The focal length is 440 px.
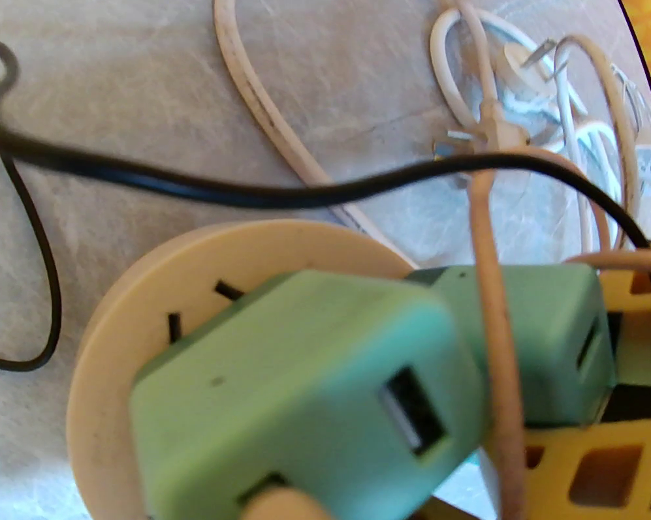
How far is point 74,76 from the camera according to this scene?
0.10m

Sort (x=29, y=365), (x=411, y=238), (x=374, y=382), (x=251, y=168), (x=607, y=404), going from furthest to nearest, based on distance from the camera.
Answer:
1. (x=411, y=238)
2. (x=251, y=168)
3. (x=29, y=365)
4. (x=607, y=404)
5. (x=374, y=382)

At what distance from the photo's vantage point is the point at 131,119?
0.371ft

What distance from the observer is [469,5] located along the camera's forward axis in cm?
17.8

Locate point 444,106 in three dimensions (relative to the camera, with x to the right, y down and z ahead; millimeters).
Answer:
(53, -67, 179)

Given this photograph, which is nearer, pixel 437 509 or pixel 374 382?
pixel 374 382

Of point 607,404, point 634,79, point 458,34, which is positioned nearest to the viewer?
point 607,404

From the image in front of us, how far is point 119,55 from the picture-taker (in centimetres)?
11.0

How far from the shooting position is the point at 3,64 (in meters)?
0.09

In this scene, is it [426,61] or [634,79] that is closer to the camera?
[426,61]

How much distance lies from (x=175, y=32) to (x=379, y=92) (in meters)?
0.08

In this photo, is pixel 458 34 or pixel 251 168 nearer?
pixel 251 168

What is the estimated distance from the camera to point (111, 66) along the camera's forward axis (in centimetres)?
10.9

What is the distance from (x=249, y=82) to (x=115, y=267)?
7.0 centimetres

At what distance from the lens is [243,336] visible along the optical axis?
2.41 inches

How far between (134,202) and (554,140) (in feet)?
0.72

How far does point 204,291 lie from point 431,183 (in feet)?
0.39

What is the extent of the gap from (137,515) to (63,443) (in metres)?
0.04

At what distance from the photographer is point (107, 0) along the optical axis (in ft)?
0.35

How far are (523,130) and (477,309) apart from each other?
114 millimetres

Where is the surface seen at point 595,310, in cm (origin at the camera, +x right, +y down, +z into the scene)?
(4.5, 0.9, 6.2)

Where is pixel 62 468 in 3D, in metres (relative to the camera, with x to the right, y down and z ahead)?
(-0.075, 0.060, 0.096)

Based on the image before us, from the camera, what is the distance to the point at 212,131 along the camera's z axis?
126mm
